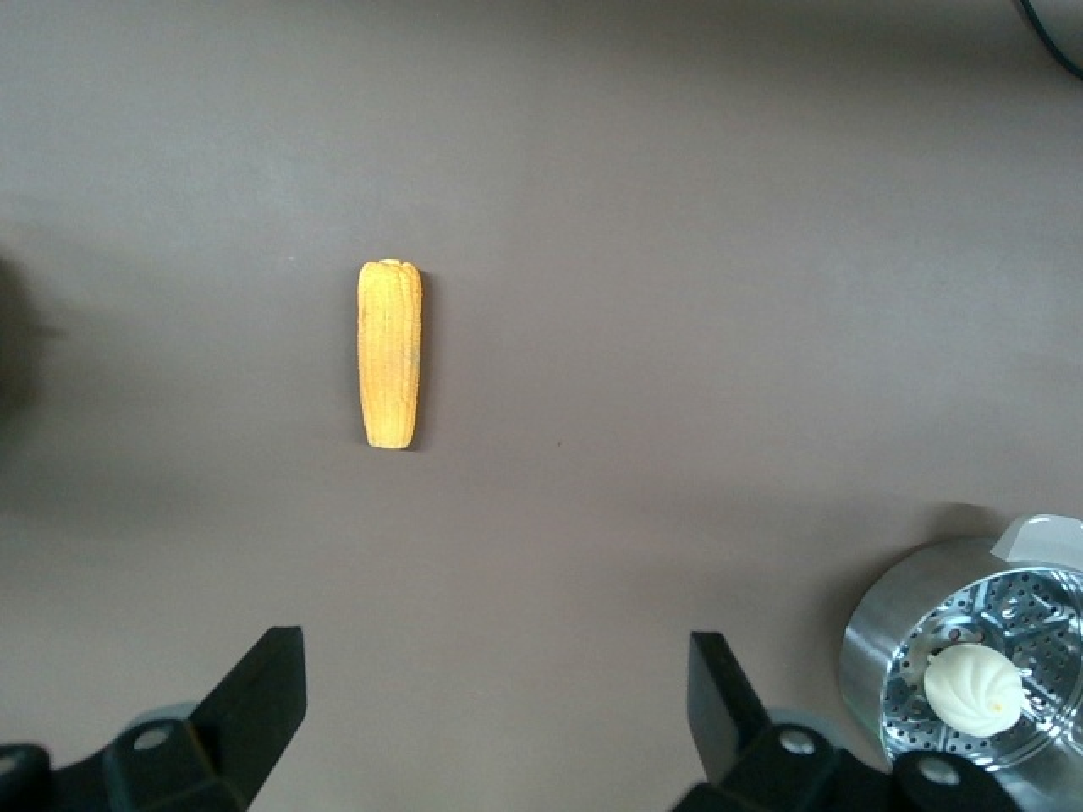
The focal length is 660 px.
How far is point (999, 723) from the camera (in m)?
0.566
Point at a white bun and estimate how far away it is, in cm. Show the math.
Pixel: (977, 682)
Edge pixels: (929, 706), (1020, 673)
Apparent span = √((1020 − 929)² + (706 − 673)²) = 97 px
True span ≈ 8.1 cm
Depth = focal length × true span ÷ apparent span = 660 × 8.1 ÷ 97 = 55.1 cm
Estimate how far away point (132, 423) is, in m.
0.575
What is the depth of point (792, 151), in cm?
54.5
